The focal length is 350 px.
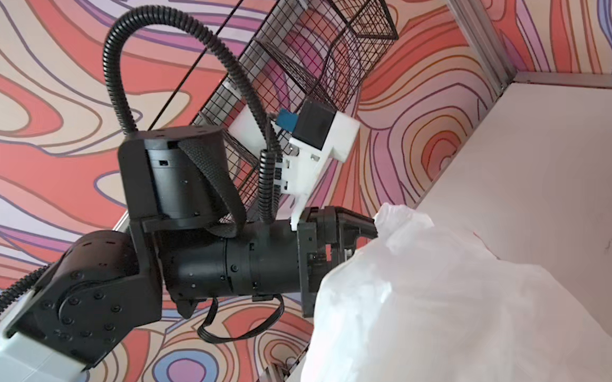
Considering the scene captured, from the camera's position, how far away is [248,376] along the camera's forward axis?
721 mm

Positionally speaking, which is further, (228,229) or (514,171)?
(514,171)

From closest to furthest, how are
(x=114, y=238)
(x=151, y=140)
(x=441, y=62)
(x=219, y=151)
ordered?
1. (x=151, y=140)
2. (x=219, y=151)
3. (x=114, y=238)
4. (x=441, y=62)

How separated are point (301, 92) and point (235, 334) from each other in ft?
1.450

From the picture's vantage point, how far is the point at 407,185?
2.360 feet

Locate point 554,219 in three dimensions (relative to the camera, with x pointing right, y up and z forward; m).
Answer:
(0.335, -0.037, 0.439)

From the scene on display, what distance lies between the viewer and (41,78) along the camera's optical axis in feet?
1.647

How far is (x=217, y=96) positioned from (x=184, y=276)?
32.2cm

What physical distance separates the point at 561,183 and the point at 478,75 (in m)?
0.314

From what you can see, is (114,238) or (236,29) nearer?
(114,238)

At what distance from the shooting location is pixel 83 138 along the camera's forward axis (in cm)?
53.2

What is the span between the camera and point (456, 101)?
70.0 cm

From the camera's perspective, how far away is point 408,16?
625 mm

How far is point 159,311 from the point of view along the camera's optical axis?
0.841 feet

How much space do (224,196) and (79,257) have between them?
105 mm

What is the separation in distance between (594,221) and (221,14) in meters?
0.562

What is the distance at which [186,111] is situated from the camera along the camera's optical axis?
0.557 meters

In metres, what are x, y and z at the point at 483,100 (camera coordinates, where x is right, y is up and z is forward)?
(0.371, 0.175, 0.719)

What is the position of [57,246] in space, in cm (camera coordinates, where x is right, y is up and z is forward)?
(-35.9, -7.9, 55.6)

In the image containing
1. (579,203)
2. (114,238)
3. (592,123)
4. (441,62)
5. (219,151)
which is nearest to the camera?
(219,151)

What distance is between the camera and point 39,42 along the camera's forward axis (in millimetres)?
493

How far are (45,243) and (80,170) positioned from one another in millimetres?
115

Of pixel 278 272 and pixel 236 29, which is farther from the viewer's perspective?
pixel 236 29
